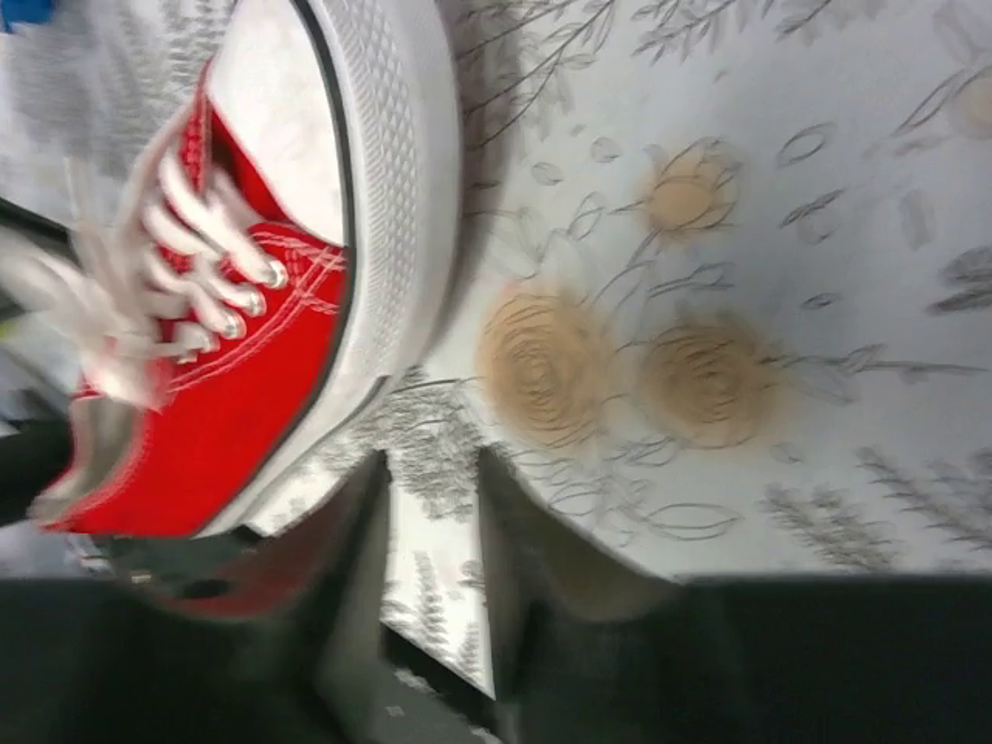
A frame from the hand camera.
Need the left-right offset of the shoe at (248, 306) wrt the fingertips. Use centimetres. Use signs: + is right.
-4.9
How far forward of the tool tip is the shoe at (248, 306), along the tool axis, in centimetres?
4.9
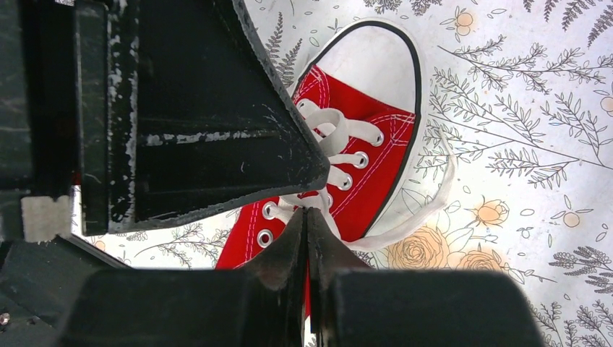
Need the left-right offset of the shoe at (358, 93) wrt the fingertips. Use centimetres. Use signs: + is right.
+2.9
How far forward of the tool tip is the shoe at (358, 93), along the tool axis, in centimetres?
7.2
